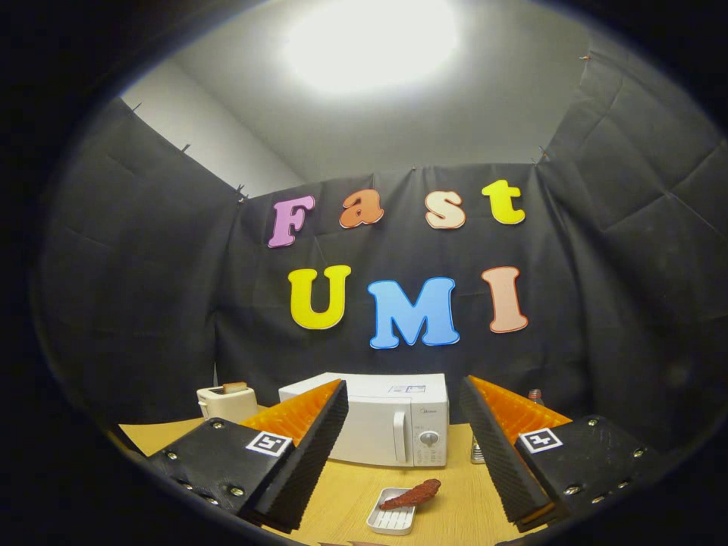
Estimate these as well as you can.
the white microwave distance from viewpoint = 42.4 cm.
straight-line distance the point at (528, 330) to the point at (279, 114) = 293.7 cm.
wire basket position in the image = Not found.
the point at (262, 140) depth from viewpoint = 231.5 cm.
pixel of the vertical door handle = (399, 447)
